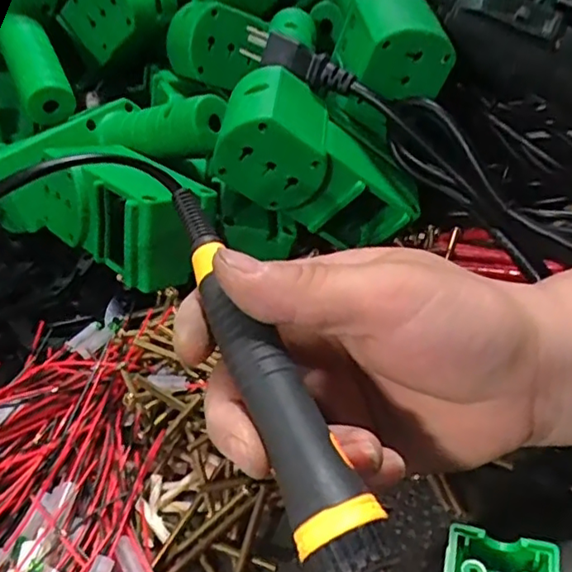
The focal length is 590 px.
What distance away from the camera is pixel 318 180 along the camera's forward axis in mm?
311

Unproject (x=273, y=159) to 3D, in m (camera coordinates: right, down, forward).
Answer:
(-0.007, -0.065, 0.305)

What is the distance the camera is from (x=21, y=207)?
366mm

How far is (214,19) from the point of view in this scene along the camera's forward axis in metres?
0.384

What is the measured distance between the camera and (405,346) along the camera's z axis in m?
0.178

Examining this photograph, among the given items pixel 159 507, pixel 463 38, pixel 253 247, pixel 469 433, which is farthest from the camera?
pixel 463 38

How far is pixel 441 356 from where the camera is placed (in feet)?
0.578

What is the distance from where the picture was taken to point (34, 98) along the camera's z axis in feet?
1.280

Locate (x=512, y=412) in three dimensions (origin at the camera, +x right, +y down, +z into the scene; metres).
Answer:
(0.073, 0.041, 0.191)

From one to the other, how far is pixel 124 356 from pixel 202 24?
0.749 feet

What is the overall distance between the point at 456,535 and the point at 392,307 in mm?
81

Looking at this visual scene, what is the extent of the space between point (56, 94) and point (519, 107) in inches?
12.09

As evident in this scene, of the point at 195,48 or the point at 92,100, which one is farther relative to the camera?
the point at 92,100

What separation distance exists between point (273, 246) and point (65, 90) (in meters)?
0.188

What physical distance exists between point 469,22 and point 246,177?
0.541ft

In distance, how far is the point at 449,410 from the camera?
19.4 cm

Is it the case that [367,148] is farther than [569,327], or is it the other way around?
[367,148]

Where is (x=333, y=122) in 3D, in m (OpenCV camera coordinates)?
(0.026, -0.089, 0.324)

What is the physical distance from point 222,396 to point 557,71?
0.906 feet

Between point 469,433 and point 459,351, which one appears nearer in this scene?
point 459,351

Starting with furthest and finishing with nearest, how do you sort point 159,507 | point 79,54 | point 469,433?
point 79,54, point 159,507, point 469,433

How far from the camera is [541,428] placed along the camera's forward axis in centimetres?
20.2

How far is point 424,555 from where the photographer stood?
0.709 feet
